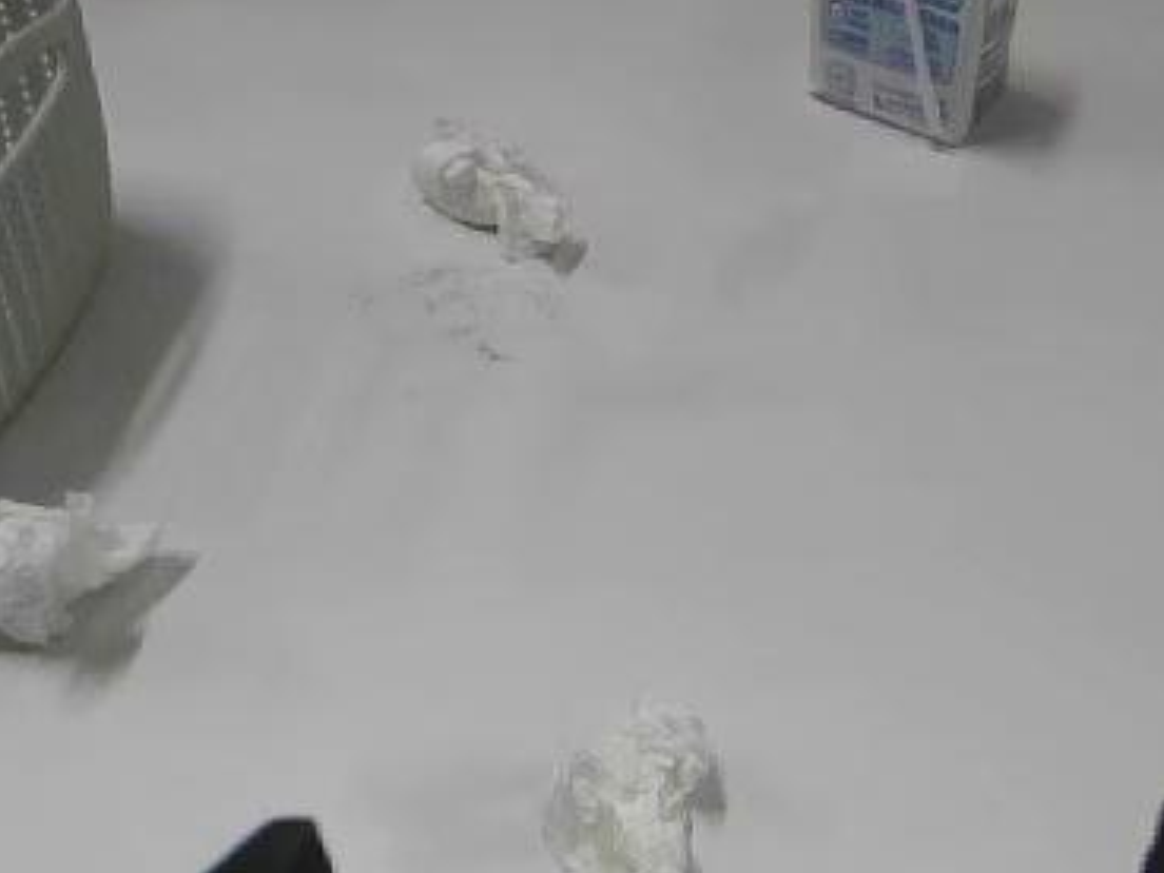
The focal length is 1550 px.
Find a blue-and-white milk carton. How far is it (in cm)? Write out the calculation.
Location: (915, 17)
Endpoints: (811, 31), (1013, 31)
Size in pixels = 1013 - 811 = 202 px
Actual size: about 6.8 cm
Depth = focal length * actual size / size in pixels = 1550 * 6.8 / 202 = 52.2 cm
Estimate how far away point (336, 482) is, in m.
0.435
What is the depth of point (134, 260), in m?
0.494
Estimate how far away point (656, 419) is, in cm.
45.1
